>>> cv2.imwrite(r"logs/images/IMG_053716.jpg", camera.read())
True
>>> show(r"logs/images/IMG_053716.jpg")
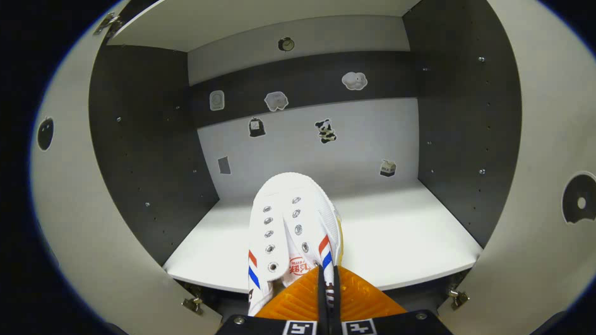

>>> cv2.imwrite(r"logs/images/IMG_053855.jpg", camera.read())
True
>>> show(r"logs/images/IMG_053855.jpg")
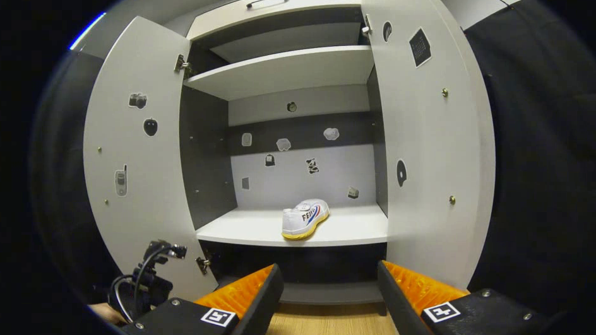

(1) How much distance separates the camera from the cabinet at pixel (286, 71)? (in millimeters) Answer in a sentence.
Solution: It's about 500 millimeters away.
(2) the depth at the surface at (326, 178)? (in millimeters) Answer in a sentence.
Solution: The depth is 683 millimeters.
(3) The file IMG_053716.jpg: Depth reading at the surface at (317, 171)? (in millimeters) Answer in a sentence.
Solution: It's 456 millimeters away.
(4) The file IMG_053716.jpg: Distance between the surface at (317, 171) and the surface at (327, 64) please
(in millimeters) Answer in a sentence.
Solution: It's about 268 millimeters.
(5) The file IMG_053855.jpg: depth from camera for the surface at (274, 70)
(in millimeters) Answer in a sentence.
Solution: It's about 485 millimeters away.
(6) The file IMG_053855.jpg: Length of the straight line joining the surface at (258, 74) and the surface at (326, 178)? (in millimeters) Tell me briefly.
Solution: About 437 millimeters.
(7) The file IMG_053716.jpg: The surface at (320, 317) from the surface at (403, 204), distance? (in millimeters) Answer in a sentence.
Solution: I'd say 342 millimeters.
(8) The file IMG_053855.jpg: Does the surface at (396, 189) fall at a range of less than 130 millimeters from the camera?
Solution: nope
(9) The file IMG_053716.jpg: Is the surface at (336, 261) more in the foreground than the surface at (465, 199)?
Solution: yep
